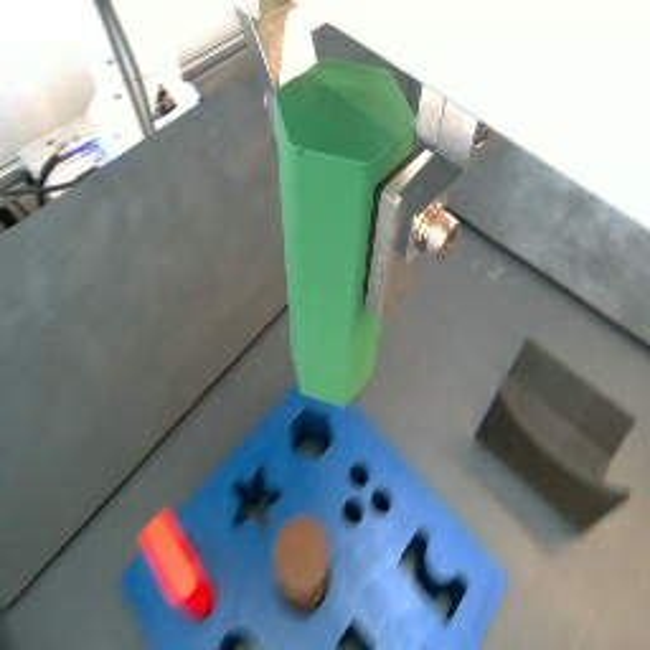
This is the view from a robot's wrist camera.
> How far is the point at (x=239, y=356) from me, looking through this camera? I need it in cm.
48
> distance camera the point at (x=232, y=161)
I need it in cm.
47
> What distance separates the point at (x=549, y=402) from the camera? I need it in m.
0.44
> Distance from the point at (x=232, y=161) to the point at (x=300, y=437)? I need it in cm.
25
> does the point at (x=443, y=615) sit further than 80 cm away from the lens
No.
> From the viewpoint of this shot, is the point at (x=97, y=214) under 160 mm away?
No.
